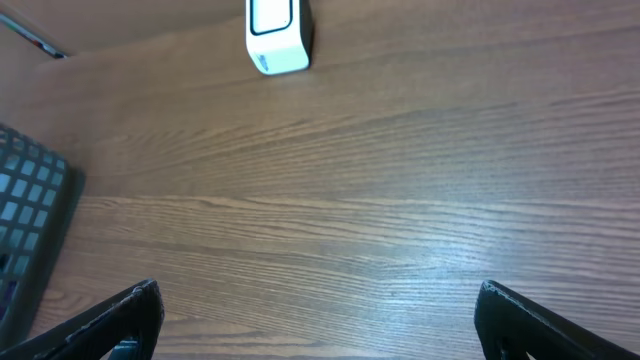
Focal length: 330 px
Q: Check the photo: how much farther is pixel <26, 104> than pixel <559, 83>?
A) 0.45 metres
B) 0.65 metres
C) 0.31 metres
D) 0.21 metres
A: A
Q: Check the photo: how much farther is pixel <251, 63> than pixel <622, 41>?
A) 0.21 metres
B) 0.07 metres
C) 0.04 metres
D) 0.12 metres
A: A
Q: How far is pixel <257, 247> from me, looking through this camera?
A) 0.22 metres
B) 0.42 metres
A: B
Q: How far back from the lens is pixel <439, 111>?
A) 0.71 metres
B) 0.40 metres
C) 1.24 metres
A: B
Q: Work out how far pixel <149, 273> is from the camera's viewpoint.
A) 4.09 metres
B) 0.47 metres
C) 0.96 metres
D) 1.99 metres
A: B
